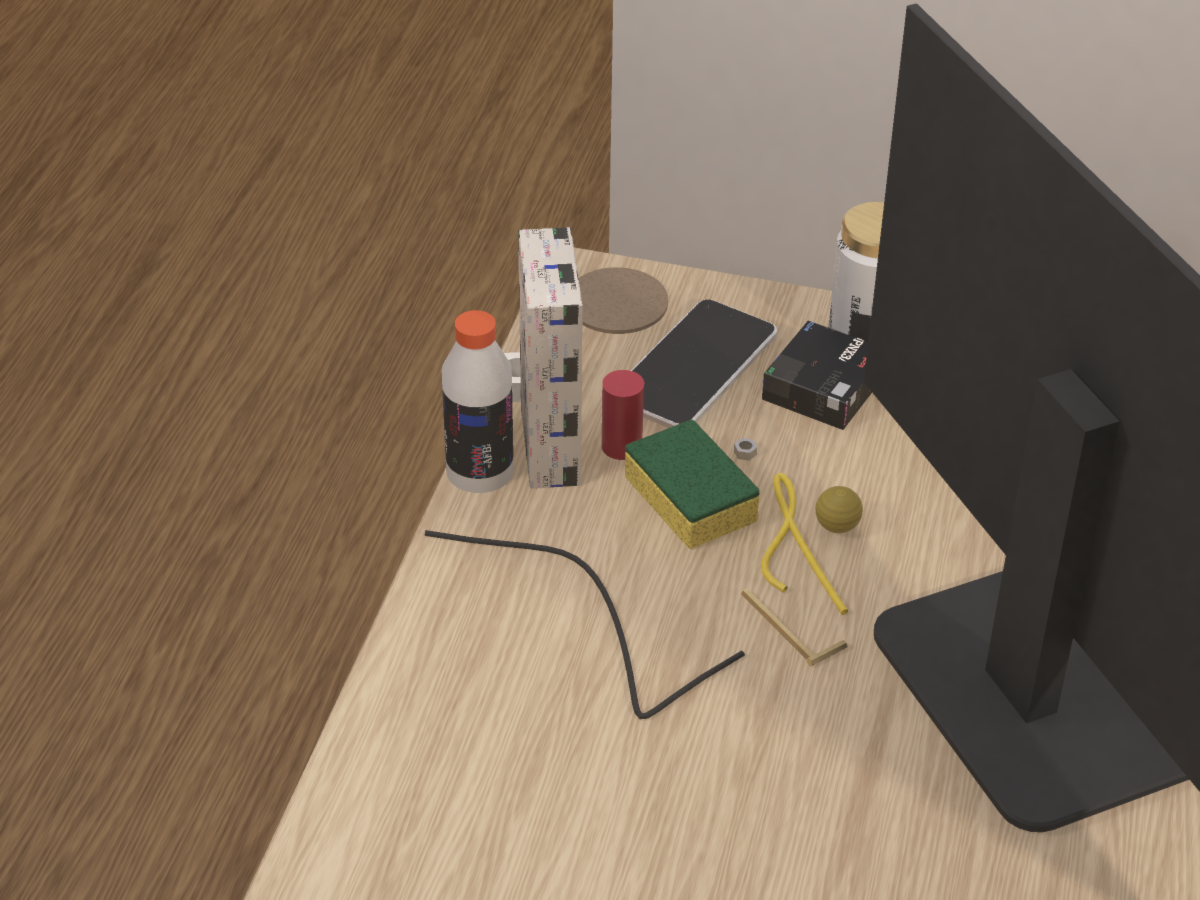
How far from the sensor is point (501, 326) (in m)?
3.394

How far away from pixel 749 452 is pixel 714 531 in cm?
9.7

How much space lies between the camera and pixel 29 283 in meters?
3.459

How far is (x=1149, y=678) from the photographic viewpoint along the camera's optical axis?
4.852 feet

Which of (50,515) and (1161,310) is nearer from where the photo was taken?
(1161,310)

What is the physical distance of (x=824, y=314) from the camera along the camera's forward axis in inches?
76.85

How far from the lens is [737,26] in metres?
2.126

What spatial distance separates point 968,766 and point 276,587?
5.133 feet

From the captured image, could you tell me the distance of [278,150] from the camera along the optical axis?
3.727 metres

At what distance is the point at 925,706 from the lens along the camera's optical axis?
5.293ft

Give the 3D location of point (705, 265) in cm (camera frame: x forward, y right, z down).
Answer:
(231.6, 10.6, -18.6)

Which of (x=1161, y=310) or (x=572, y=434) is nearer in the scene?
(x=1161, y=310)

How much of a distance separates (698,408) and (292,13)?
2.395m

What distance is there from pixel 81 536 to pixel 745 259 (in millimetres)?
1165

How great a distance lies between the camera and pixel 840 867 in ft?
4.973

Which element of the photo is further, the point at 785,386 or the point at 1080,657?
the point at 785,386

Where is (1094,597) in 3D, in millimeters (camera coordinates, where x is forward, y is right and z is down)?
(1517, 326, 97)
